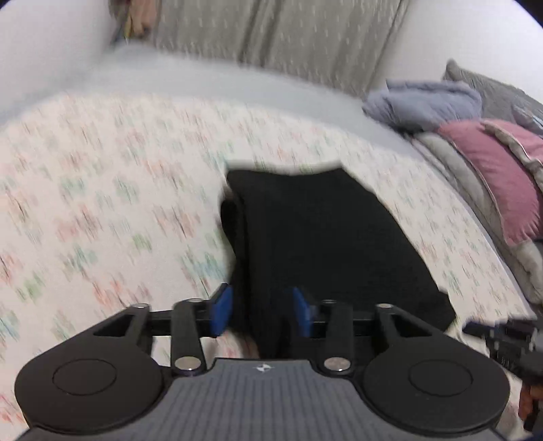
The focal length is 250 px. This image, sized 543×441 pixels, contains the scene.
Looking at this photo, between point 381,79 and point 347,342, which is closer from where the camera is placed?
point 347,342

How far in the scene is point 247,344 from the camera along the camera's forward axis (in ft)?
0.569

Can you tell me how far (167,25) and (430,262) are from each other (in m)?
2.183

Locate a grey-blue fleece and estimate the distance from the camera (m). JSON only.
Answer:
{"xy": [424, 102], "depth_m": 0.795}

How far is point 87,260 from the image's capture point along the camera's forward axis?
0.181 m

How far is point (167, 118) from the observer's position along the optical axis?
397mm

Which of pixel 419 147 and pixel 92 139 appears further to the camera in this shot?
pixel 419 147

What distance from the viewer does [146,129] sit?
357 mm

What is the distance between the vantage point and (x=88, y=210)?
8.54 inches

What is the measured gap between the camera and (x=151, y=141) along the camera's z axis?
0.335 meters

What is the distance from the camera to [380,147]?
0.607m

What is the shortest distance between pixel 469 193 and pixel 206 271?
0.758 m

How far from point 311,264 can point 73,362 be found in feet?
0.621

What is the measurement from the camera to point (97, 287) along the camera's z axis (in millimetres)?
167

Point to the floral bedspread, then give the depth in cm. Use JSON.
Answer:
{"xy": [102, 204], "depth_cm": 22.9}

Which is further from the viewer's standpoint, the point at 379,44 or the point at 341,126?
the point at 379,44

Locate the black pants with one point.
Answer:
[326, 237]

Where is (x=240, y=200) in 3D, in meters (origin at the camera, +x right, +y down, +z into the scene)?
(-0.026, -0.029, 0.254)

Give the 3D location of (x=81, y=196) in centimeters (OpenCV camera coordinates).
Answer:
(-21.0, -3.7, 22.6)

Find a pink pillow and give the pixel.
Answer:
(499, 176)

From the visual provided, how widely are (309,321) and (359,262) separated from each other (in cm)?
15.9
